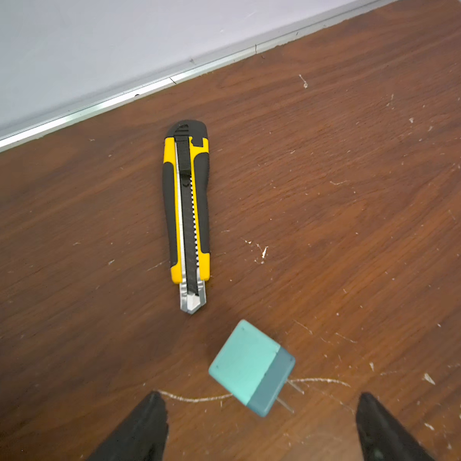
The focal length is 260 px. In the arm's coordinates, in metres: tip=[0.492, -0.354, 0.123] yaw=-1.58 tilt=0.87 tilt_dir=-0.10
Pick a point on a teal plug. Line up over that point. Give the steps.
Teal plug: pixel (247, 365)
Spot straight below the gripper: (244, 384)
Offset right in the picture ≈ 0.002 m
Offset up in the picture ≈ 0.010 m
Picture right, in the arm's axes = (cos(yaw), sin(yaw)) = (cos(-1.58), sin(-1.58)) = (-0.009, -1.000)
Picture up, in the arm's axes = (-sin(yaw), cos(yaw)) = (1.000, -0.009)
Move = offset right · picture right + offset up · picture up = 0.002 · (-0.009, -1.000) + 0.010 · (1.000, -0.009) = (0.010, -0.002) m
Goal = tip + move = (0.492, -0.354) + (0.010, -0.002) = (0.502, -0.356) m
Length of the move = √(0.010² + (-0.002)²) = 0.010 m
Lined up to begin with (within 0.02 m)? 0.010 < 0.02, so yes
